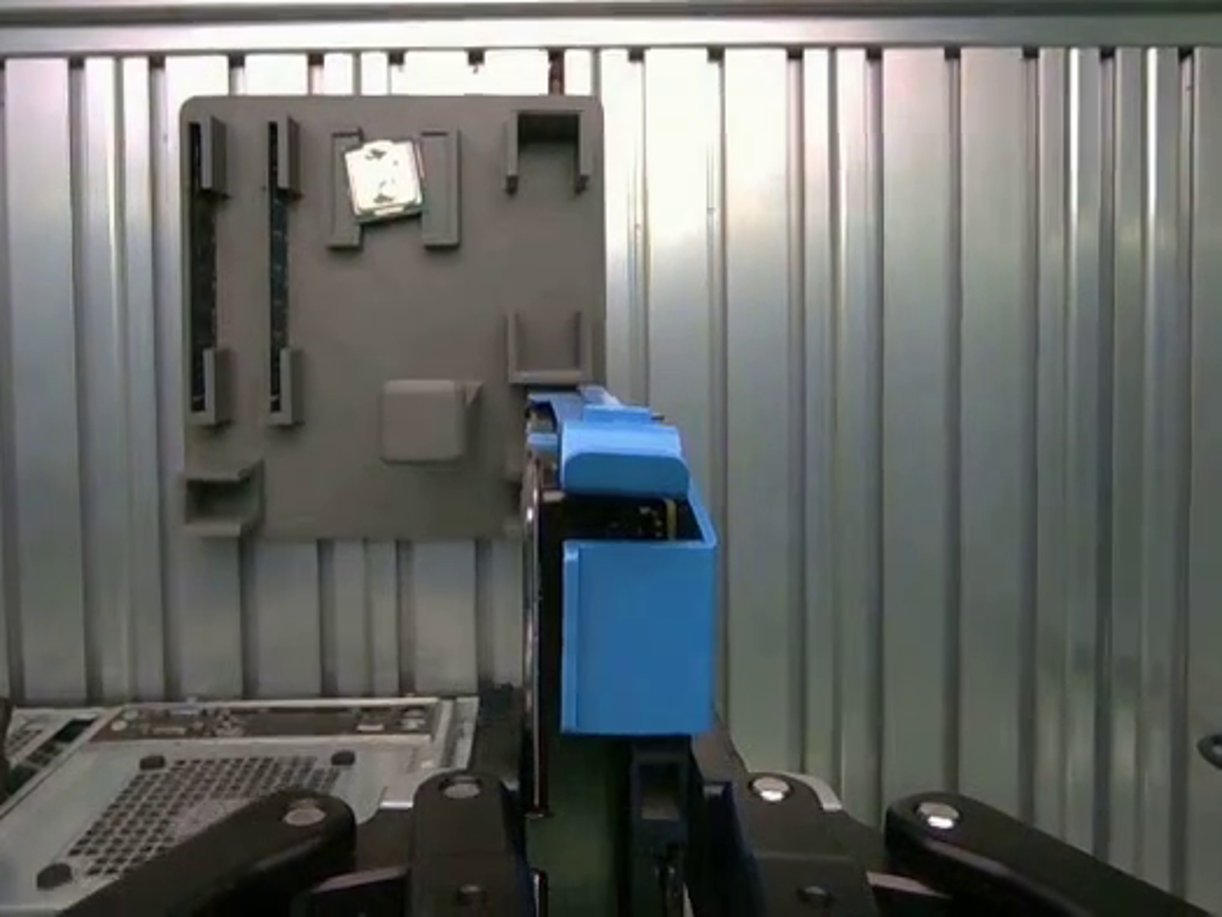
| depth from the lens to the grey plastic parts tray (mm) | 448 |
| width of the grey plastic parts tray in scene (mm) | 198 |
